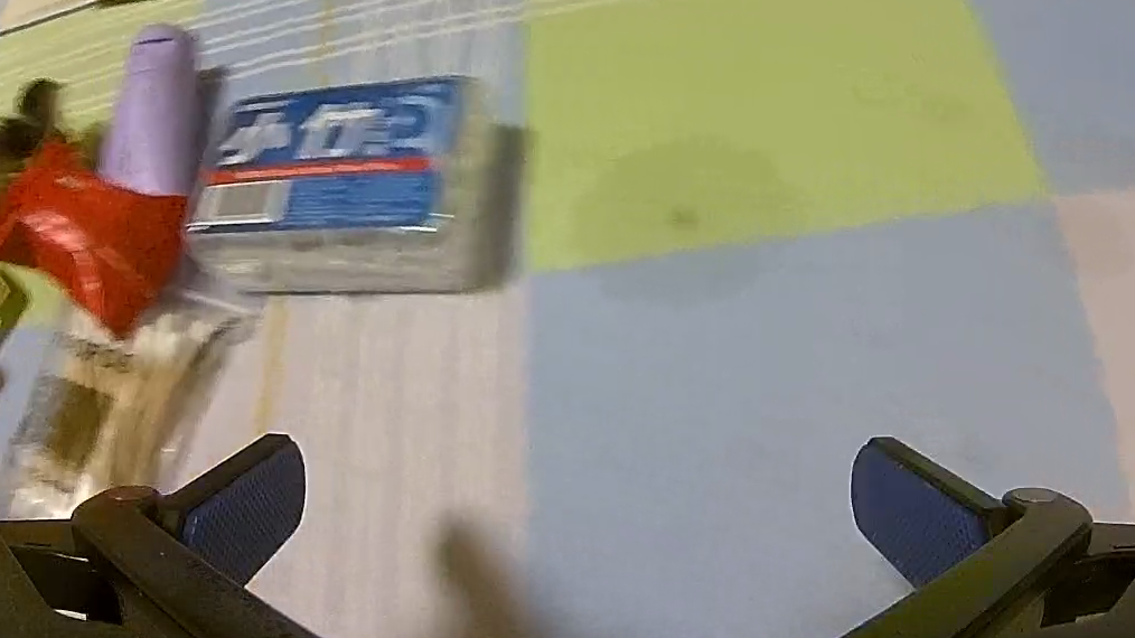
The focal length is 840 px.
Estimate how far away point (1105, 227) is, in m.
0.200
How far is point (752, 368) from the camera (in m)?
0.202
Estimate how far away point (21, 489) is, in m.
0.192
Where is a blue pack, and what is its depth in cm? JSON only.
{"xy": [358, 186], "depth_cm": 21.4}
